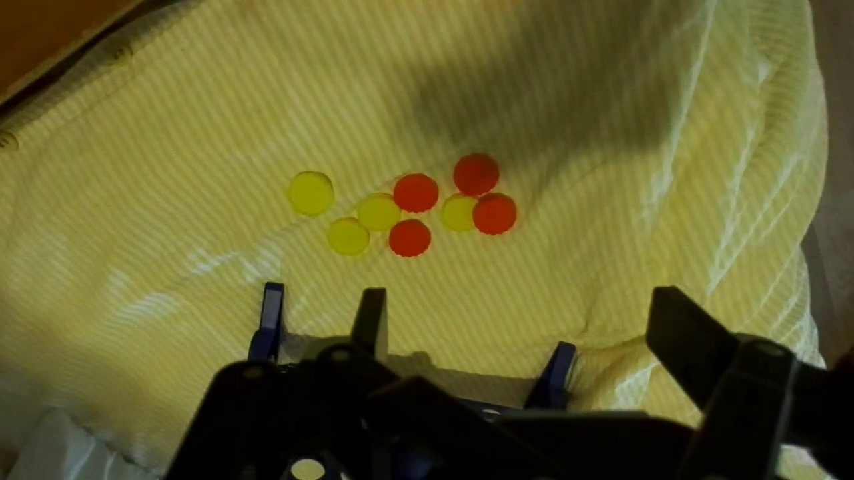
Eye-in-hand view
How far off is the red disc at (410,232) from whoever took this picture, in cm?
roughly 37 centimetres
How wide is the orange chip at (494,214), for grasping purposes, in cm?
roughly 3 centimetres
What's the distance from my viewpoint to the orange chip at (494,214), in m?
roughly 0.36 metres
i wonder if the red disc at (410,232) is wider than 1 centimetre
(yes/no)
yes
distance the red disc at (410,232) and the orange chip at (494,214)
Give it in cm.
roughly 6 centimetres
